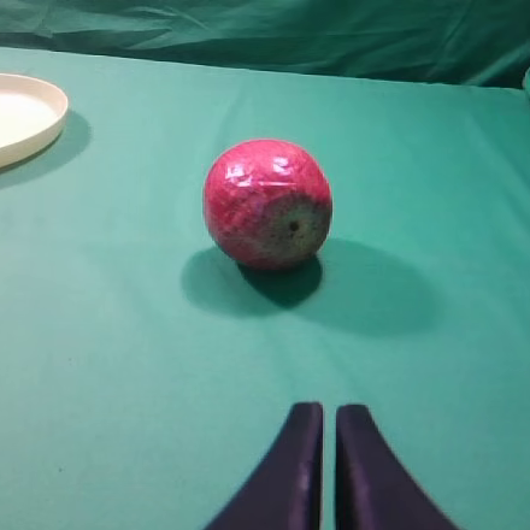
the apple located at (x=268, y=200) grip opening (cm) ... 7
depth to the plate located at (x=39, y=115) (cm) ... 50
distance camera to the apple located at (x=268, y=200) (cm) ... 31
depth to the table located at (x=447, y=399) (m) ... 0.29
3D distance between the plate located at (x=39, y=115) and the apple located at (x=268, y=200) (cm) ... 29
